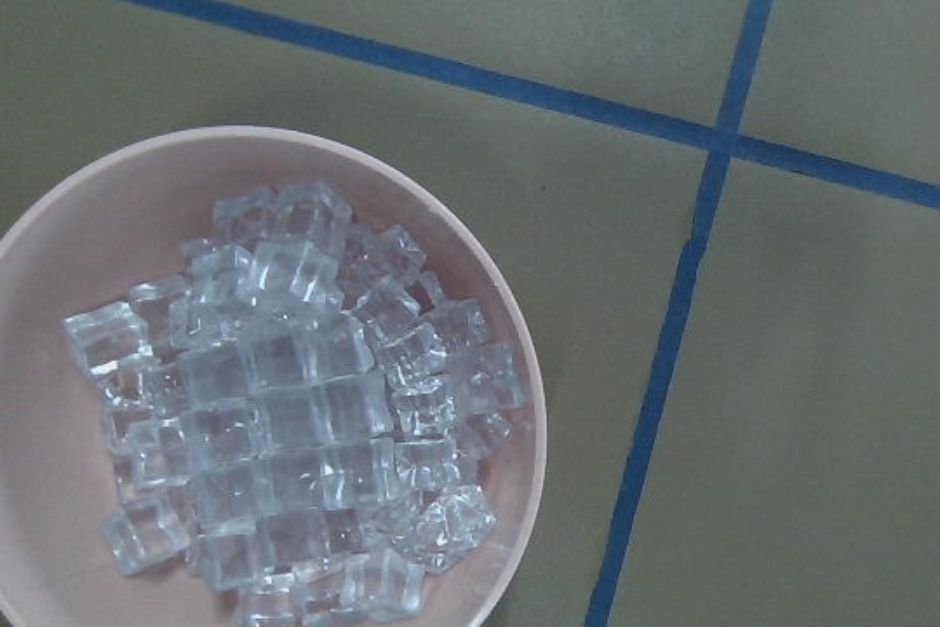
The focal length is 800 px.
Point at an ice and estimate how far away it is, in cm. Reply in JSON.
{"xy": [110, 333], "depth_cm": 30.9}
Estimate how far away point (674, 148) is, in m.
0.35
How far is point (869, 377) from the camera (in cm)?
35.8
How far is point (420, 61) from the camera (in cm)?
35.3
